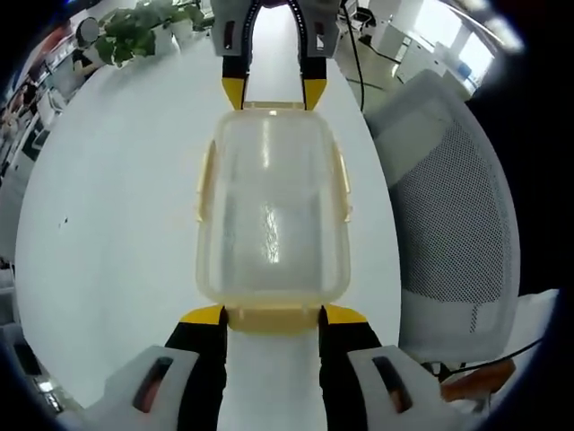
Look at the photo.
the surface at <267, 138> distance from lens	21 cm
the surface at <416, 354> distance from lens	19 cm
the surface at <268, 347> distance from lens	18 cm
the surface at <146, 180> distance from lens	23 cm
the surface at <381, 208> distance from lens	24 cm
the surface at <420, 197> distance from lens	25 cm
